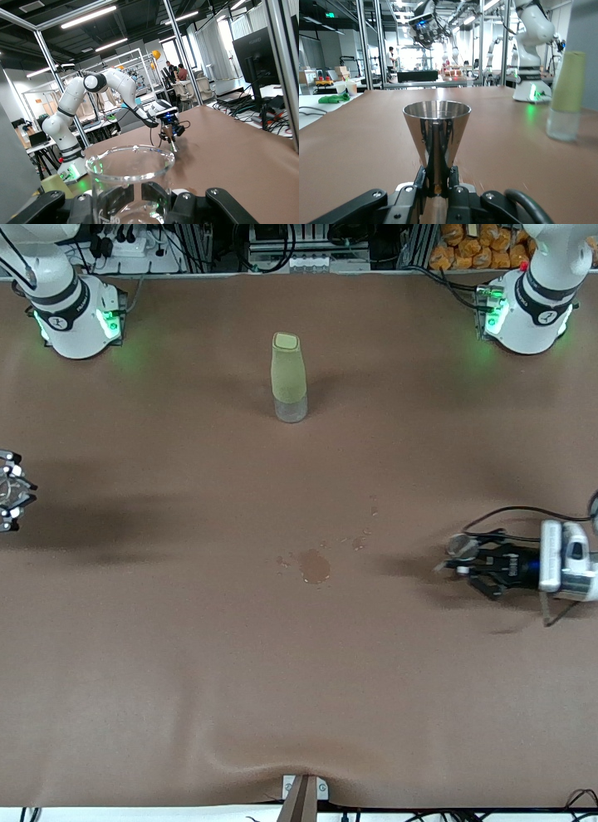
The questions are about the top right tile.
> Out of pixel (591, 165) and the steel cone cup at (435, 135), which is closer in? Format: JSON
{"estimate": "steel cone cup at (435, 135)"}
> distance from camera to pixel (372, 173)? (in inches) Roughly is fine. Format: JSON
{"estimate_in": 14}
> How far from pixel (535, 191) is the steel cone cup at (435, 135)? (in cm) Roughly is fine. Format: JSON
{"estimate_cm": 27}
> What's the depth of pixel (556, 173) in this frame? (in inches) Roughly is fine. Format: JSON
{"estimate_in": 14}
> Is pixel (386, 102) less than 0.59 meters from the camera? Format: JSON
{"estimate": false}
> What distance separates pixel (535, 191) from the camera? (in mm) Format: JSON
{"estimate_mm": 302}
